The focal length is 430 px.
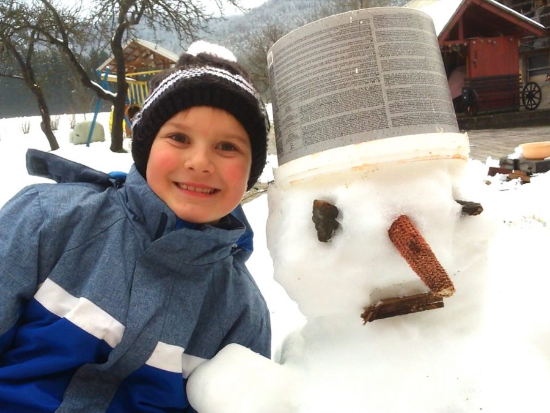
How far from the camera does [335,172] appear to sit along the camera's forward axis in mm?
1035

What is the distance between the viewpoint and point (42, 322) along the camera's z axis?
3.59 ft

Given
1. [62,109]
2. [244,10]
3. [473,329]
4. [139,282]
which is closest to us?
[473,329]

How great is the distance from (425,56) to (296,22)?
1121 inches

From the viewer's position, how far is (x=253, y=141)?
1.37m

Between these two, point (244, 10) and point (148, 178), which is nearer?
point (148, 178)

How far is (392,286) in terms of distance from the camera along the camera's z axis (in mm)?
977

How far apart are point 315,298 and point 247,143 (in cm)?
55

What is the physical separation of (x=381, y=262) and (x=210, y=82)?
0.71m

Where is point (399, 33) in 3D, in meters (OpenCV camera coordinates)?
(0.31, -0.43, 1.08)

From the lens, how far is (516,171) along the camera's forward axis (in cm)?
512

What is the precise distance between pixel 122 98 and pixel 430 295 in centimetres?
1106

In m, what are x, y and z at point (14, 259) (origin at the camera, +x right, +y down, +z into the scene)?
(-0.67, 0.14, 1.08)

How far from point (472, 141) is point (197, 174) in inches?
368

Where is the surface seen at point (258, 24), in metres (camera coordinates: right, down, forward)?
(-1.22, -13.46, 31.82)

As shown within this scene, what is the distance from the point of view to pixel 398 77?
1063mm

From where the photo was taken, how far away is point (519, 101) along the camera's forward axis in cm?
1296

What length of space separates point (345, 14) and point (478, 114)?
42.5 ft

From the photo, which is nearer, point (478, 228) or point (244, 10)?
point (478, 228)

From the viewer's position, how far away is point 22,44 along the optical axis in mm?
11912

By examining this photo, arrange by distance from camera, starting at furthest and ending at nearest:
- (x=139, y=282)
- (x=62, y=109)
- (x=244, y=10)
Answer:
(x=62, y=109)
(x=244, y=10)
(x=139, y=282)

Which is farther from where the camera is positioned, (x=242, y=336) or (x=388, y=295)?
(x=242, y=336)

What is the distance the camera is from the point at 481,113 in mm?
12576
